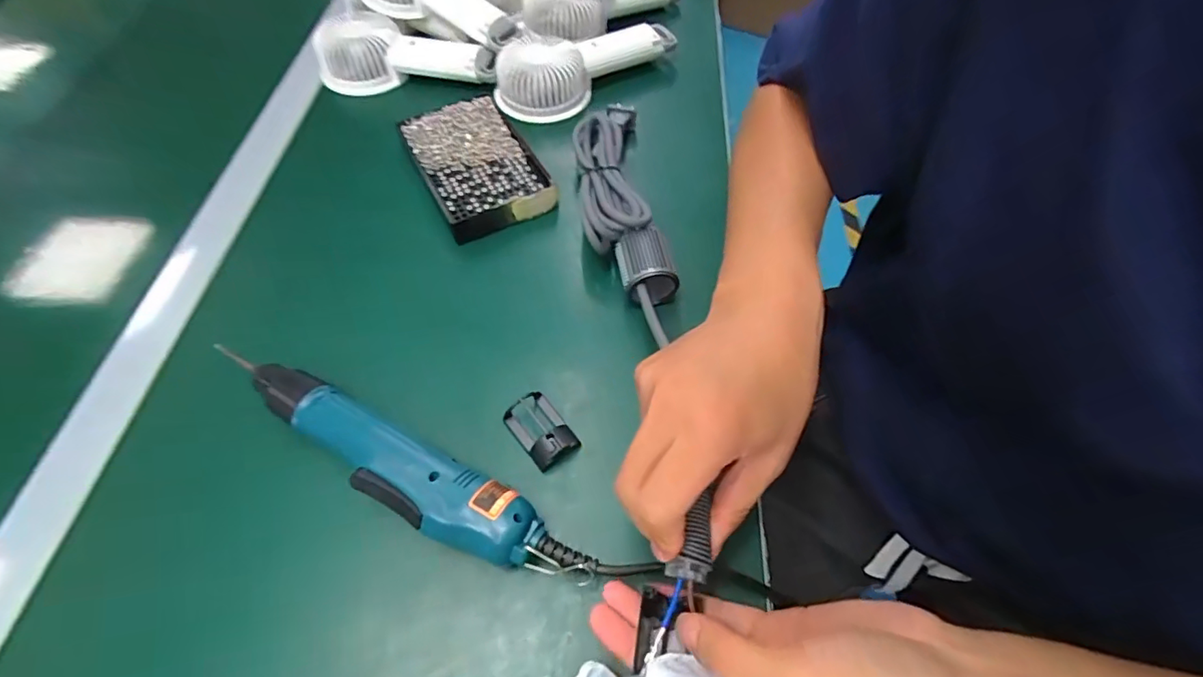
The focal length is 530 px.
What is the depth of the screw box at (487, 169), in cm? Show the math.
Endpoints: (448, 104), (512, 224)
Physical size ≈ 11.6 cm
Size in pixels = √((512 − 448)² + (224 − 104)²) = 136 px
Distance from the camera = focal length × physical size / size in pixels = 530 × 11.6 / 136 = 45.2 cm
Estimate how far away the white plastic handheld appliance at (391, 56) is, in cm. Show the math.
Endpoints: (320, 73), (491, 54)
Physical size ≈ 17.0 cm
Size in pixels = √((491 − 320)² + (73 − 54)²) = 172 px
Distance from the camera = focal length × physical size / size in pixels = 530 × 17.0 / 172 = 52.4 cm
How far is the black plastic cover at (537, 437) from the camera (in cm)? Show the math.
Endpoints: (517, 400), (562, 459)
Physical size ≈ 4.6 cm
Size in pixels = √((562 − 517)² + (459 − 400)²) = 74 px
Distance from the camera = focal length × physical size / size in pixels = 530 × 4.6 / 74 = 32.9 cm
